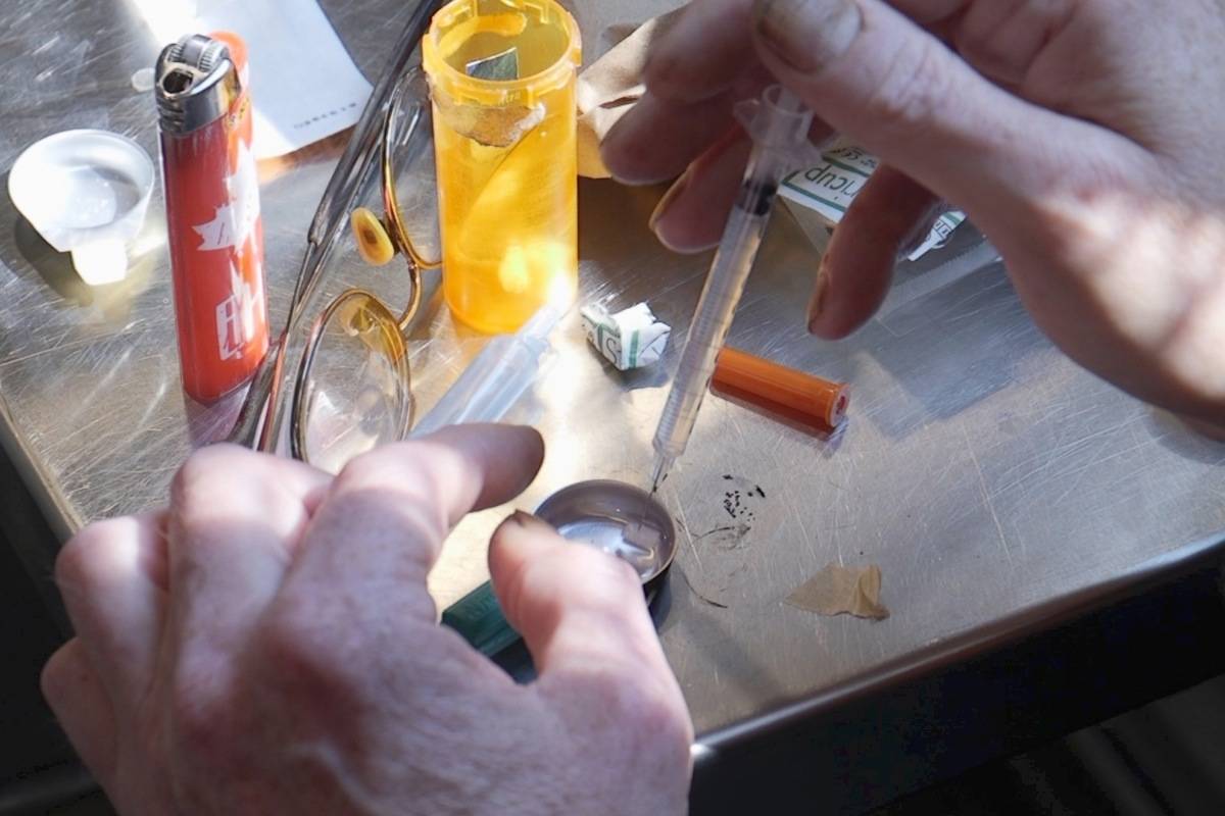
I'm curious how wide the small paper packet at pixel x=626, y=335 is.
[A] 0.003 m
[B] 0.006 m
[C] 0.011 m
[D] 0.022 m
-> [D]
how wide the red disposable lighter at pixel x=210, y=213 is?
-> 0.020 m.
Camera distance of the syringe at pixel x=731, y=265?
[A] 0.107 m
[B] 0.215 m
[C] 0.857 m
[D] 0.429 m
-> [D]
